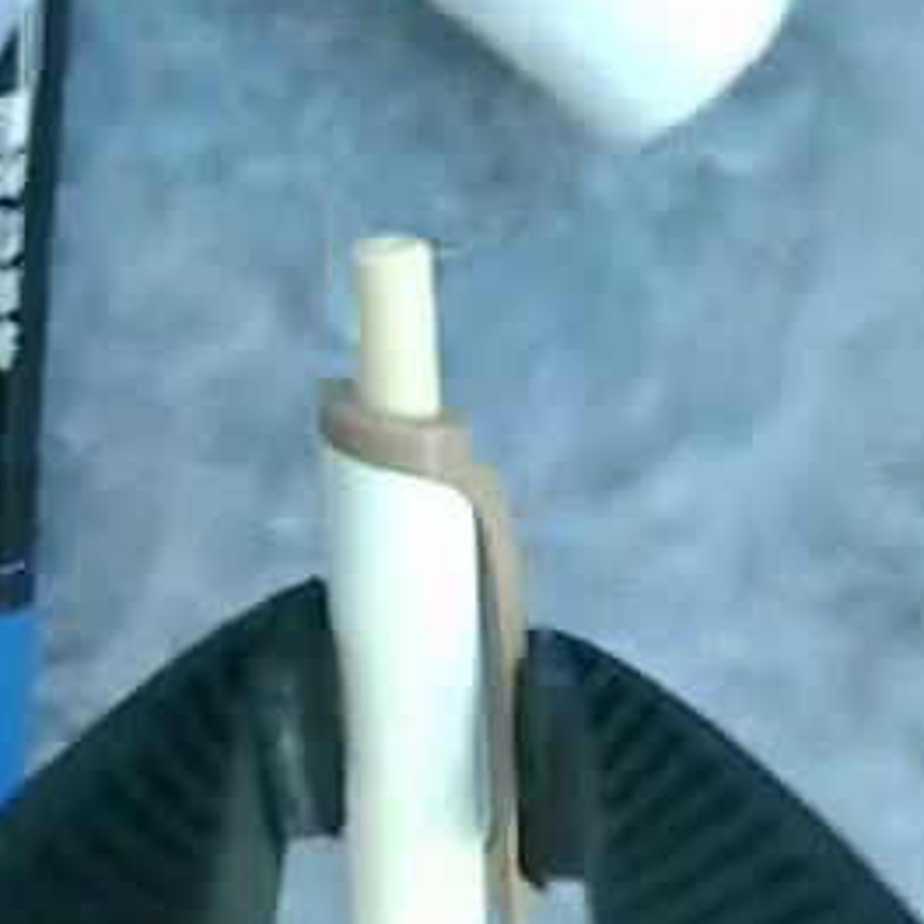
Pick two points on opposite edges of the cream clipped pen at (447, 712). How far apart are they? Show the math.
Actual span: about 1.4 cm
Endpoints: (345, 719), (516, 708)
Span in the image = sqrt((516 - 345)^2 + (719 - 708)^2) = 171 px
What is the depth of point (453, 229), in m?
0.142
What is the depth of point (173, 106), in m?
0.138
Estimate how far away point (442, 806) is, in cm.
12.2
